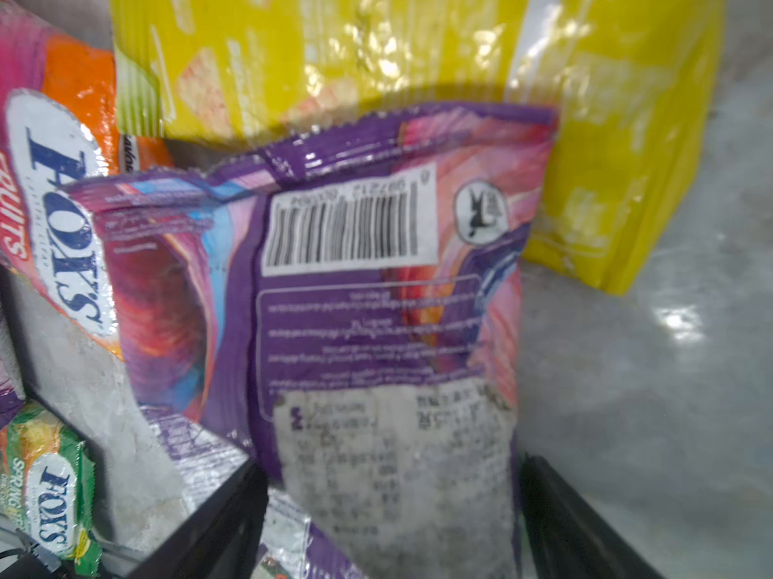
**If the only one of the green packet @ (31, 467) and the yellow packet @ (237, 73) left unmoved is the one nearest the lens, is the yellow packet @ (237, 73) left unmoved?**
Yes.

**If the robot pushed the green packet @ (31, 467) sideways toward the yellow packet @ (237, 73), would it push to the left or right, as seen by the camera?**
Right.

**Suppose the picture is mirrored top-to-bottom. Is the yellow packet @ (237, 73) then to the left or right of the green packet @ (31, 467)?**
Right.

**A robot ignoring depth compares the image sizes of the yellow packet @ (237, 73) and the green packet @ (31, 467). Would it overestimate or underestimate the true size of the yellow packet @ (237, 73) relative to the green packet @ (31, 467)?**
Overestimate.

